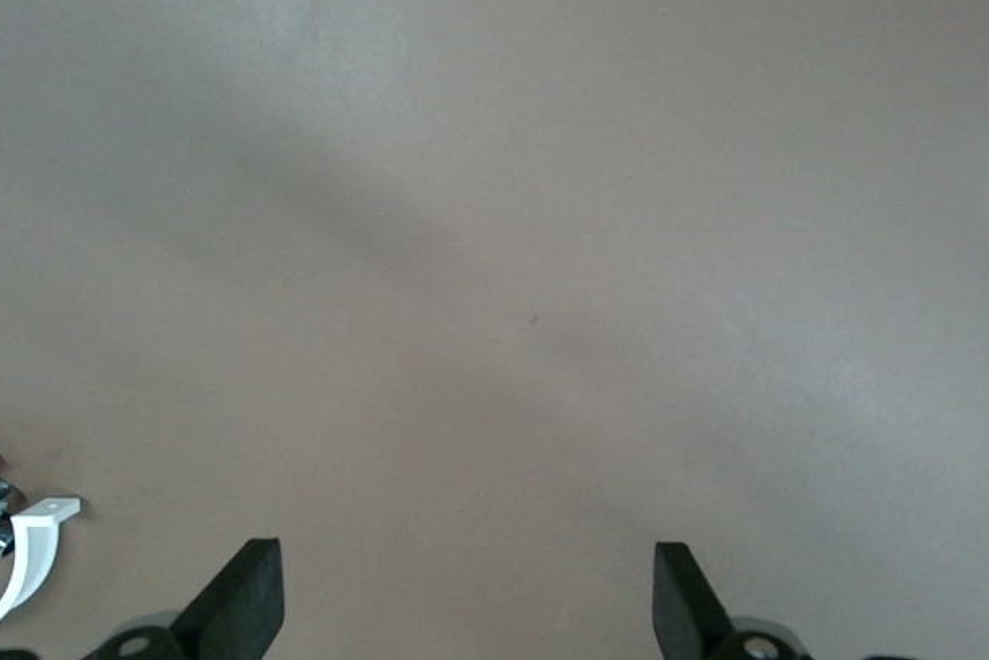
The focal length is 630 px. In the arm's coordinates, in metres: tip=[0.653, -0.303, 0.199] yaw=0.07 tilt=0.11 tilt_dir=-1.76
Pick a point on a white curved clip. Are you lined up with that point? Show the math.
White curved clip: at (38, 522)
Spot straight below the gripper: (498, 378)
Error right in the picture ~ -0.276 m
Error up in the picture ~ -0.081 m
Picture right, in the arm's axes = (cos(yaw), sin(yaw)) = (cos(0.07), sin(0.07)) = (0.998, 0.070)
Picture up, in the arm's axes = (-sin(yaw), cos(yaw)) = (-0.070, 0.998)
Move = error right * picture right + error up * picture up = -0.276 * (0.998, 0.070) + (-0.081) * (-0.070, 0.998) = (-0.270, -0.100) m
Target = tip + move = (0.653, -0.303) + (-0.270, -0.100) = (0.383, -0.403) m
Distance to move = sqrt((-0.270)**2 + (-0.100)**2) = 0.288 m
Lined up (within 0.02 m)? 0.288 >= 0.02, so no
